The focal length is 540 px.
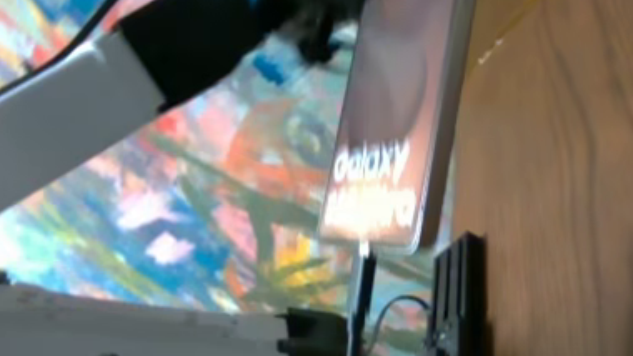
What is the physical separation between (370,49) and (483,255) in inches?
14.33

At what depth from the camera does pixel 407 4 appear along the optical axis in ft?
0.692

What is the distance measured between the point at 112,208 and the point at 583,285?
3.839 feet

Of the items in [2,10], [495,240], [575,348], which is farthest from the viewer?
[2,10]

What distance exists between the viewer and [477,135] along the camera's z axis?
2.281ft

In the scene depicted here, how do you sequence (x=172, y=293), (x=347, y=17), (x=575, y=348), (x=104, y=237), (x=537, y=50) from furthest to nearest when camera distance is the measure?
1. (x=172, y=293)
2. (x=104, y=237)
3. (x=537, y=50)
4. (x=575, y=348)
5. (x=347, y=17)

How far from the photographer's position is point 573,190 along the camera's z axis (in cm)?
44.7

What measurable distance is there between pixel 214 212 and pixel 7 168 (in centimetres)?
94.2

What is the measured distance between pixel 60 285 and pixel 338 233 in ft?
5.290

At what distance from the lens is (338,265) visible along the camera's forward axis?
1.296 meters

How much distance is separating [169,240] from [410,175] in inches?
49.76

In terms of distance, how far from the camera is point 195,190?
4.031 ft

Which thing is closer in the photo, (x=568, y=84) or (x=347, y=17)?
(x=347, y=17)

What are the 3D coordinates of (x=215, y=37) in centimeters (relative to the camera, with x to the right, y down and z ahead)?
(-5.6, -8.0, 31.5)

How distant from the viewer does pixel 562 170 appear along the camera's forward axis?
18.75 inches

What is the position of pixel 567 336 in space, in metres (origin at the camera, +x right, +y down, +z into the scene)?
(0.183, 0.116, 0.374)

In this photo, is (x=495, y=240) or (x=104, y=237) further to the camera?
(x=104, y=237)

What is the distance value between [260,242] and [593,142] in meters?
0.949

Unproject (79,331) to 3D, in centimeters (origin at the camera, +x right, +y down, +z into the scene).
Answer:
(-14.3, 9.4, 34.8)

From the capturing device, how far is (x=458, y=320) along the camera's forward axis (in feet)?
1.550

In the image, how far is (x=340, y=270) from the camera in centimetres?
130.4

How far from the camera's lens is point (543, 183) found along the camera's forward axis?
1.618 ft

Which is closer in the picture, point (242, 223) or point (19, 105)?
point (19, 105)
